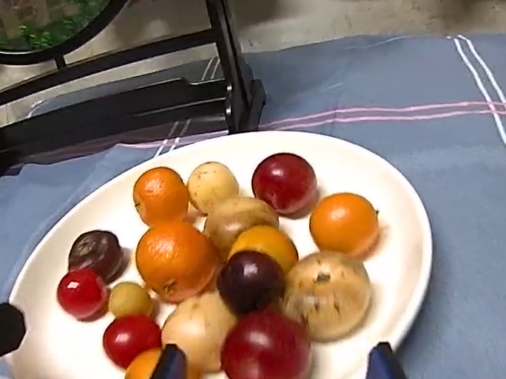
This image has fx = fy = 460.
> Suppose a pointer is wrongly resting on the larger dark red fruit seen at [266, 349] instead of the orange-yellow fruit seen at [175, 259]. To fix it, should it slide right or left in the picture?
Left.
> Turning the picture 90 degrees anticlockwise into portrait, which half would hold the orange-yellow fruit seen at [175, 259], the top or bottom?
Bottom.
